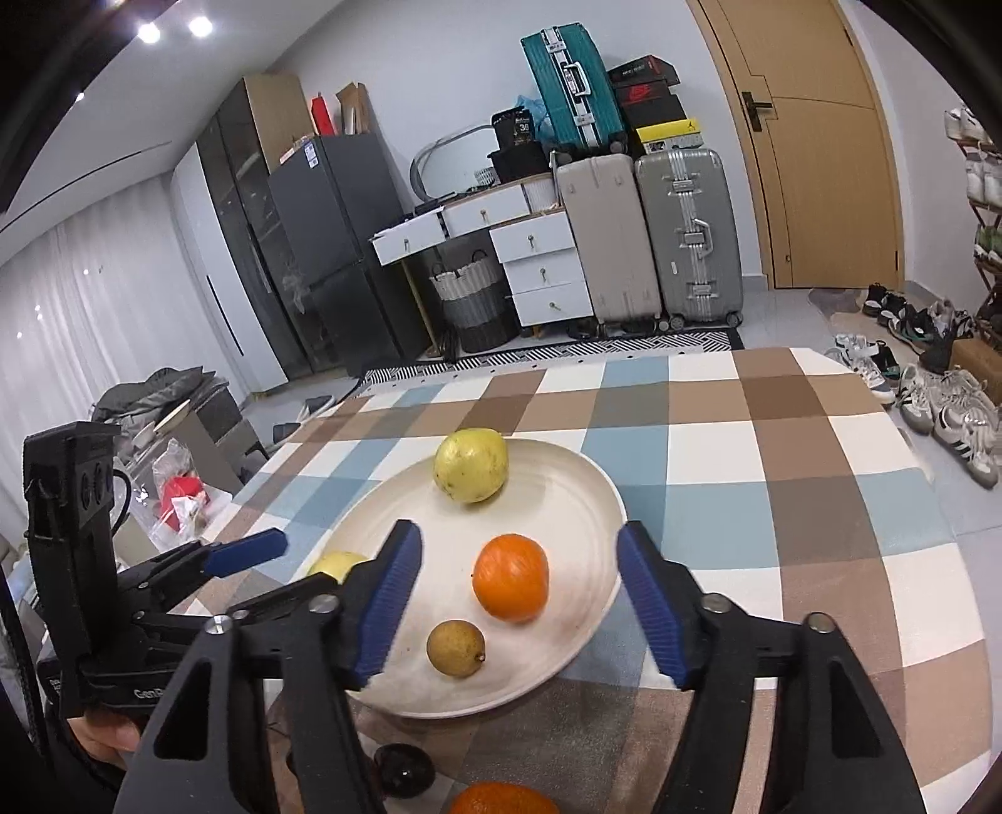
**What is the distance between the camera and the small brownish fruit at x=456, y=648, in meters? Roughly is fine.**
Close to 0.16 m.

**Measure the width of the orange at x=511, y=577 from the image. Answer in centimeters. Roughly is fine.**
4 cm

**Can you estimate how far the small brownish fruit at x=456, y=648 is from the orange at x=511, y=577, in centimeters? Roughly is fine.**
Looks like 4 cm.

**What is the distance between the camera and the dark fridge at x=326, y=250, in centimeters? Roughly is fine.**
Somewhere near 189 cm.

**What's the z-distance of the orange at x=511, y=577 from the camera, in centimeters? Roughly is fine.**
18 cm.

